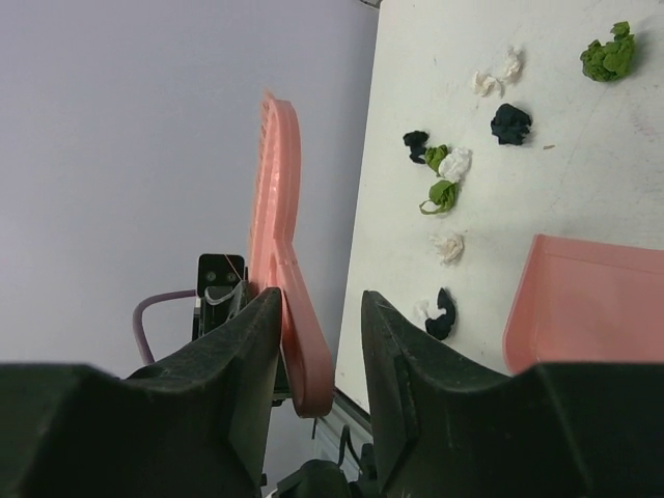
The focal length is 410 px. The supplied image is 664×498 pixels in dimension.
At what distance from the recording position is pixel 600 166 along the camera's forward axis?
32.3 centimetres

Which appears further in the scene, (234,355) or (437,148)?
(437,148)

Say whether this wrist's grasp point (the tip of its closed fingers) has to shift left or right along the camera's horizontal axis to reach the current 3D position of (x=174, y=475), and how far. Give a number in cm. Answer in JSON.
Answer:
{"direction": "left", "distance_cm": 1.7}

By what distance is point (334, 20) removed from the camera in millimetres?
755

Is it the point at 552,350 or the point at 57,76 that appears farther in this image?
the point at 57,76

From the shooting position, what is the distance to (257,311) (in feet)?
0.377

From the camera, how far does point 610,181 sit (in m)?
0.313

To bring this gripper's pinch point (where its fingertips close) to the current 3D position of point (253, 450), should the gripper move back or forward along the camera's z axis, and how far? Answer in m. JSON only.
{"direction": "back", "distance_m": 0.059}

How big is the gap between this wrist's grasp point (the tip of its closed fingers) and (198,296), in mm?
239

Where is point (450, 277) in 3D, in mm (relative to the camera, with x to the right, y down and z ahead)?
(140, 35, 472)

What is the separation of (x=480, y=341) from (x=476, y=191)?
0.533 feet

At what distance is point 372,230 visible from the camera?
664 millimetres

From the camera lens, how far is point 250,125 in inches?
27.51

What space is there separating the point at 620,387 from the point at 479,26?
1.798 ft

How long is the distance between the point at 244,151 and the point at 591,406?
0.706 metres

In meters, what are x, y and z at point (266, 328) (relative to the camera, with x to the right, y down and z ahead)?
(-0.017, 0.022, 0.110)

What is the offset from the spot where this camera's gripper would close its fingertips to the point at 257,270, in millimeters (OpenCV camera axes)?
(-33, -7, 58)

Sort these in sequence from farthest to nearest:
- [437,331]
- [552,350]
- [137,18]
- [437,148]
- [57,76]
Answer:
[137,18] > [57,76] > [437,148] > [437,331] > [552,350]

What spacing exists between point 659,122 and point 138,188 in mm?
634

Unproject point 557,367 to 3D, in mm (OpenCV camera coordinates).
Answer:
(20, 10, 35)

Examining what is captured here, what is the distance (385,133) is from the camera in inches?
26.16

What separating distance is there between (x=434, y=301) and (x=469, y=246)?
84mm

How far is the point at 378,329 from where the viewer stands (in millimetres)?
104

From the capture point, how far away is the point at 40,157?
22.83 inches

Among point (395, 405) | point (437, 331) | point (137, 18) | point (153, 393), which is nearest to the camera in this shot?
point (153, 393)

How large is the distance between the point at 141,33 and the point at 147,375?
71.0cm

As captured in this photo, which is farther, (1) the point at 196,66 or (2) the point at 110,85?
(1) the point at 196,66
